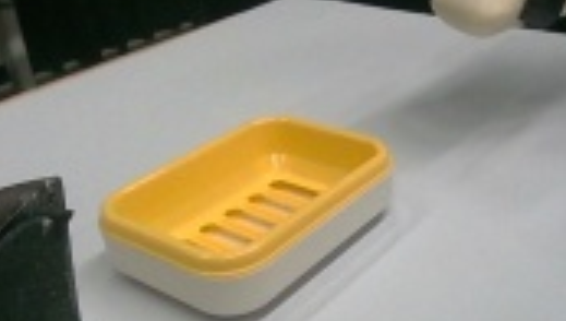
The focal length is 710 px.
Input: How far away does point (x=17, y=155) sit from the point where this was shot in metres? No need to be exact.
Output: 0.48
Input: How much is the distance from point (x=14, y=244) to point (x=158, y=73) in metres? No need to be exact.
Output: 0.53
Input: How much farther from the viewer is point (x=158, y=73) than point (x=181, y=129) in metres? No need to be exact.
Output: 0.11
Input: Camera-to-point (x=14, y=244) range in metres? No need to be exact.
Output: 0.08
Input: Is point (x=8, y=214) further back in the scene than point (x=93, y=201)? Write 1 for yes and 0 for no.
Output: 0
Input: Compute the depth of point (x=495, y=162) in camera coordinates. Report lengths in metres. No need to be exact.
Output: 0.41
